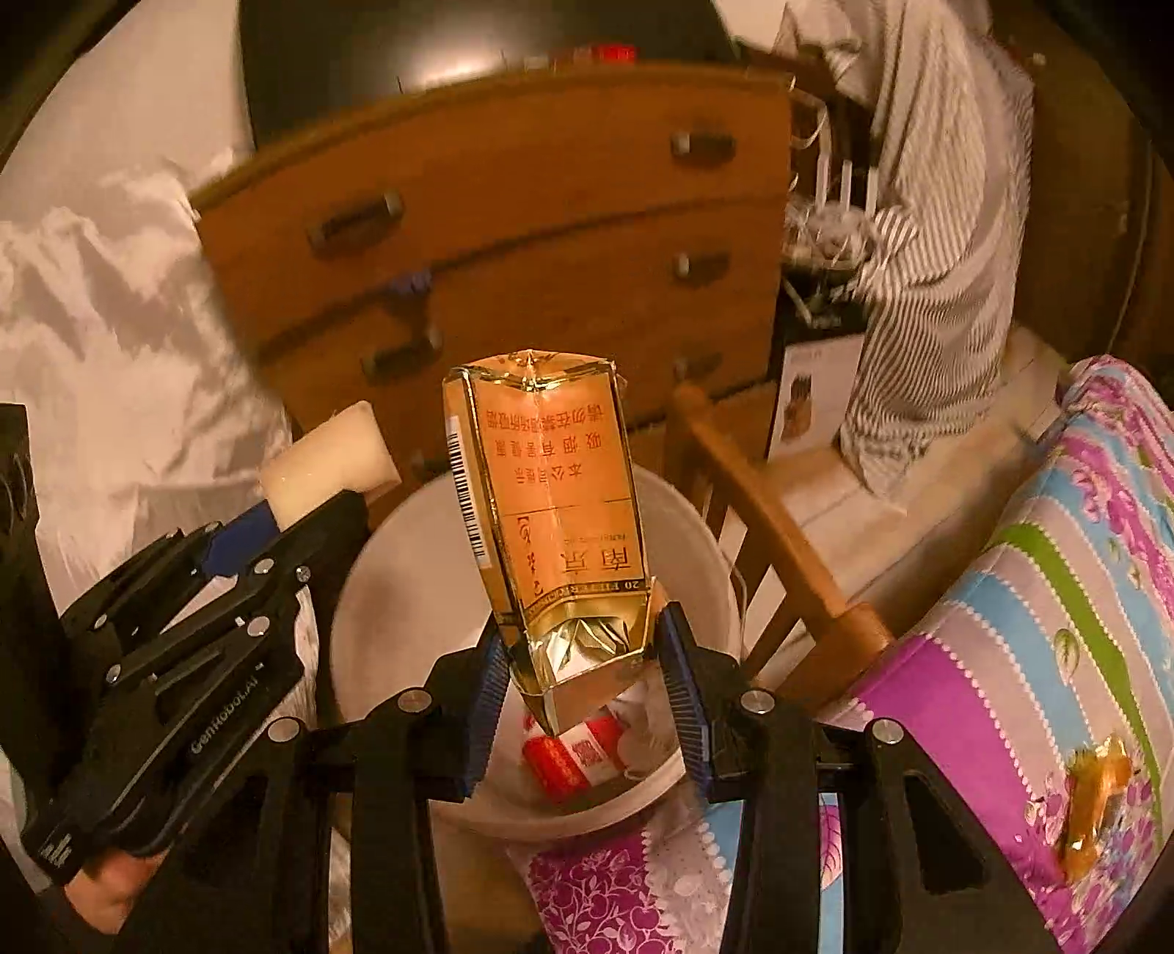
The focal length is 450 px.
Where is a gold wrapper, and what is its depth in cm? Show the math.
Pixel: (536, 422)
Edges: (474, 553), (640, 526)
Size in the image = sqrt((640 - 474)^2 + (553 - 526)^2) = 168 px
Actual size: about 4.2 cm
Depth = focal length * actual size / size in the image = 450 * 4.2 / 168 = 11.2 cm
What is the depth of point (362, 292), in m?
0.41
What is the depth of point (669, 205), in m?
0.47
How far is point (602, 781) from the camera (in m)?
0.29
